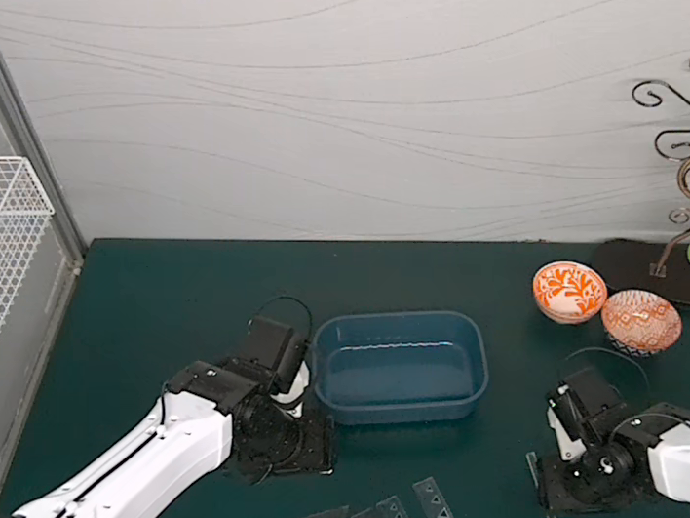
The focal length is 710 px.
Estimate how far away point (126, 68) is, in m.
1.003
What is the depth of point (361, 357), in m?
1.083
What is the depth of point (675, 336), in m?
1.054
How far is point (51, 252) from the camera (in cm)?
122.2
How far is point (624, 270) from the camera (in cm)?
117.0
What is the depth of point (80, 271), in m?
1.220
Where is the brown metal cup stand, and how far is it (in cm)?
(662, 268), 116.9 cm
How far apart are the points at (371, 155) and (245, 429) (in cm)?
62.0
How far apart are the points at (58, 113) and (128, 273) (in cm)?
27.9
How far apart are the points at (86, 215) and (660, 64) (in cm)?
94.3
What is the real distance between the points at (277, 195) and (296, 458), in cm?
55.1
